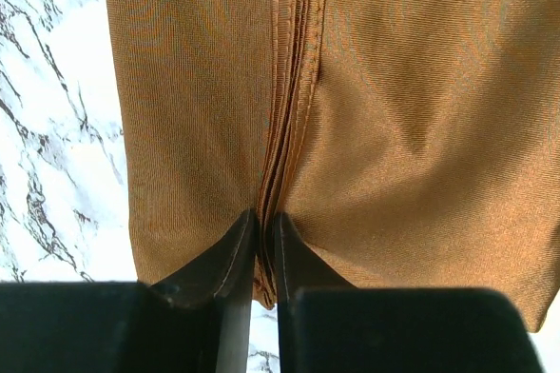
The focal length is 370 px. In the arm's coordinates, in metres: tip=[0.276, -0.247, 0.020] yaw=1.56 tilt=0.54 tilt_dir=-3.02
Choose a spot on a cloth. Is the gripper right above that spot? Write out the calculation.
Cloth: at (380, 92)
Spot straight below the gripper: (267, 220)
Error right in the picture ~ 0.040 m
Error up in the picture ~ 0.051 m
Picture right, in the arm's axes = (cos(yaw), sin(yaw)) = (cos(1.56), sin(1.56)) = (0.011, 1.000)
Picture up, in the arm's axes = (-sin(yaw), cos(yaw)) = (-1.000, 0.011)
Move = error right * picture right + error up * picture up = 0.040 * (0.011, 1.000) + 0.051 * (-1.000, 0.011) = (-0.051, 0.041) m
Goal = tip + move = (0.276, -0.247) + (-0.051, 0.041) = (0.225, -0.206) m
Length of the move = sqrt((-0.051)**2 + 0.041**2) = 0.065 m
Lined up (within 0.02 m)? 0.065 >= 0.02, so no
